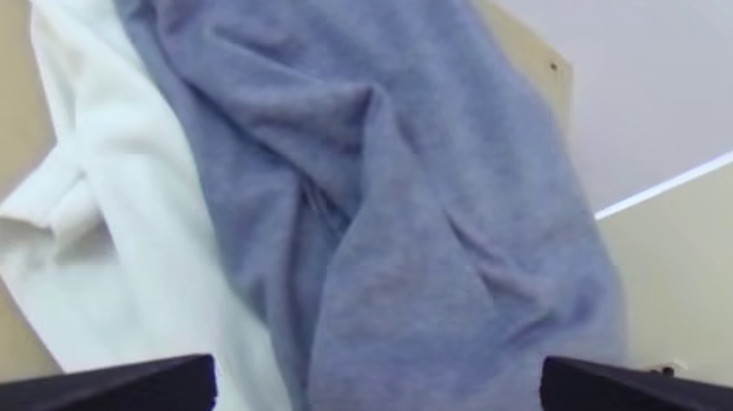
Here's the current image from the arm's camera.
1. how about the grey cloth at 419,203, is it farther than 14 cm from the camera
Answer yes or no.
yes
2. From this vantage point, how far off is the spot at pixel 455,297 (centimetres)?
approx. 20.8 cm
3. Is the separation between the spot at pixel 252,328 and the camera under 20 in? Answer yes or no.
yes
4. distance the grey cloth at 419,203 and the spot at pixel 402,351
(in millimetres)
approx. 52 mm
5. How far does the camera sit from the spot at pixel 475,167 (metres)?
approx. 0.239 m
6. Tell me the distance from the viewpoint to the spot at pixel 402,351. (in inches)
approx. 7.7 in
